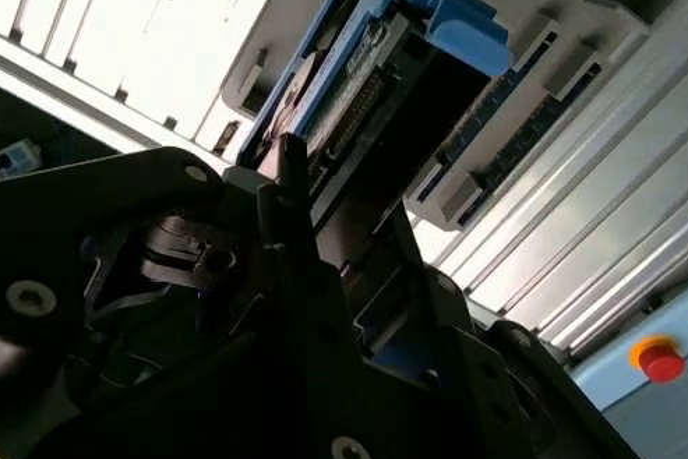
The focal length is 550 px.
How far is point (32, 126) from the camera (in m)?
1.298
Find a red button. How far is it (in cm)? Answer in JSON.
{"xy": [662, 363], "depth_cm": 42.7}
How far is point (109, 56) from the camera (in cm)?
38.2
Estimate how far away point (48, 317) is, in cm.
6.9
